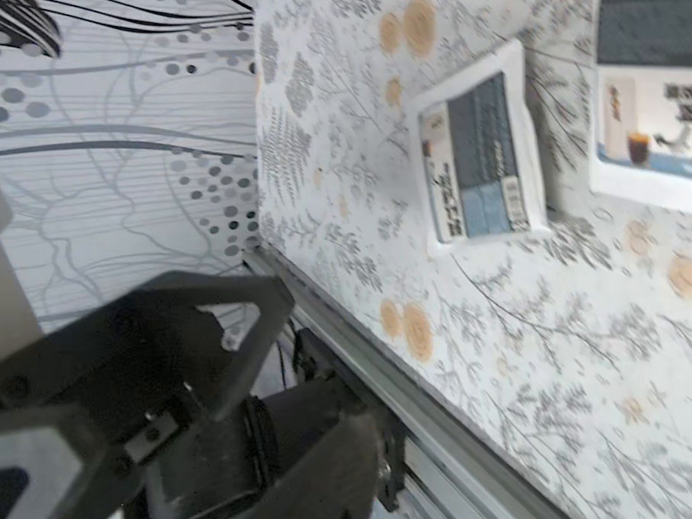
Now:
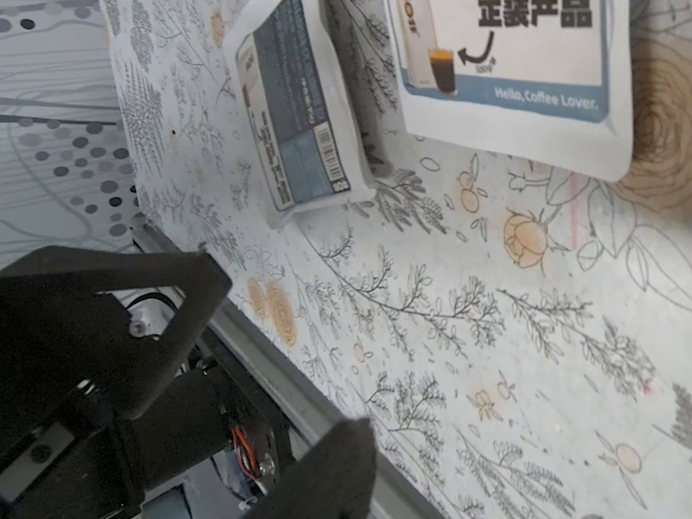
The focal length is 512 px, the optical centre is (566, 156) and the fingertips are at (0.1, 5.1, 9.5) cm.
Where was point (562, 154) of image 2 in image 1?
out of view
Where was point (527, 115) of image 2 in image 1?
out of view
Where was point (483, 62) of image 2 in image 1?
[677, 146]
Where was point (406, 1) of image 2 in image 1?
[613, 97]
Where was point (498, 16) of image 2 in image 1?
out of view
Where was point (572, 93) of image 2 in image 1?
out of view
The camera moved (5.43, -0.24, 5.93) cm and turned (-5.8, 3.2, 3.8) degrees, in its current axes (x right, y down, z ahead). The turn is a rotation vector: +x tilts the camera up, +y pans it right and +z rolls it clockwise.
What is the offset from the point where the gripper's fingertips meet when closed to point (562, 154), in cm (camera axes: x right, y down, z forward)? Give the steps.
In image 1: out of view, so can't triangulate
Depth by eye ≈ 13.5 cm
Right of the camera = (x − centre x) × depth / focal length = (562 − 566) × 13.5 / 512 = -0.1 cm
Down from the camera = (y − centre y) × depth / focal length = (154 − 156) × 13.5 / 512 = -0.1 cm
From the fingertips = (right, down, depth) − fingertips = (-0.1, -0.1, 13.5) − (0.1, 5.1, 9.5) = (-0.2, -5.2, 4.0) cm
Is that point where the fingertips would close? no
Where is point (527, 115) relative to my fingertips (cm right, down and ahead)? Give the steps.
In image 1: out of view, so can't triangulate
Depth by eye ≈ 13.9 cm
Right of the camera = (x − centre x) × depth / focal length = (527 − 566) × 13.9 / 512 = -1.1 cm
Down from the camera = (y − centre y) × depth / focal length = (115 − 156) × 13.9 / 512 = -1.1 cm
From the fingertips = (right, down, depth) − fingertips = (-1.1, -1.1, 13.9) − (0.1, 5.1, 9.5) = (-1.2, -6.2, 4.4) cm
Is that point where the fingertips would close? no
